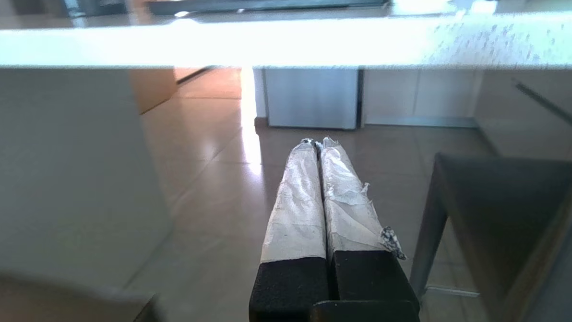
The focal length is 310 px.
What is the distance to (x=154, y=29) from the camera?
0.307 m

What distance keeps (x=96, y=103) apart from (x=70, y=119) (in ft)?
0.332

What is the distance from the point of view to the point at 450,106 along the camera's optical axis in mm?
2036

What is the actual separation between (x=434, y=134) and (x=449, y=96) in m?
0.256

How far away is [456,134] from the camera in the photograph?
6.584 feet

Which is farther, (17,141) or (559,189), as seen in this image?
(17,141)

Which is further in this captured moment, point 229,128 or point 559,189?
point 229,128

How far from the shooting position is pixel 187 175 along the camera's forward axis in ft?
5.807

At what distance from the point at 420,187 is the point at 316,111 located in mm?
908

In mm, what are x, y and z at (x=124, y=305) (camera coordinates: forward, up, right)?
(349, -165, -185)

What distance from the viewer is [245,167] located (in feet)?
5.915

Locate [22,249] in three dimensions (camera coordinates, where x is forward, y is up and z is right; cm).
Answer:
(75.2, -21.7, -64.5)

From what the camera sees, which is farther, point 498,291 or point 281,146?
point 281,146

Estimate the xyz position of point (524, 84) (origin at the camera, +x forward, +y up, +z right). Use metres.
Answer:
(1.396, 0.345, 1.079)

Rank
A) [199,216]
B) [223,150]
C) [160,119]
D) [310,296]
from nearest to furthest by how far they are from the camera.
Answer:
[310,296], [199,216], [223,150], [160,119]

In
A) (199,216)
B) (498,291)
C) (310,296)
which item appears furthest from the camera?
(199,216)

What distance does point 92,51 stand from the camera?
332mm

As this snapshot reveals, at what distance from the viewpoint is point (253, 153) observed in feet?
6.421

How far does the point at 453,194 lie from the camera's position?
0.519m

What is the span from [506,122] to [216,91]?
2551 millimetres

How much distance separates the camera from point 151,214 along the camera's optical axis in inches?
47.92

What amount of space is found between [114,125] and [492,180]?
103.7cm

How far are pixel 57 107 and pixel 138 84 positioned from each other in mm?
2053
